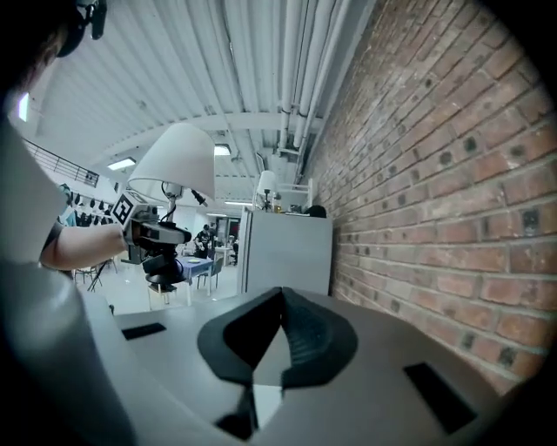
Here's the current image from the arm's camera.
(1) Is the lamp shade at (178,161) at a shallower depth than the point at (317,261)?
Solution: Yes.
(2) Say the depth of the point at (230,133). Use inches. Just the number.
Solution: 58.1
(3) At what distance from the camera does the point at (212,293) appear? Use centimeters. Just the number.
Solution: 249.2
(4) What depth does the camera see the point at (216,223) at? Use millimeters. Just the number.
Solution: 4252
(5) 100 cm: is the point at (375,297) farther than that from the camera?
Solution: No.
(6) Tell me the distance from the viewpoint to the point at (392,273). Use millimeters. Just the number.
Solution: 356
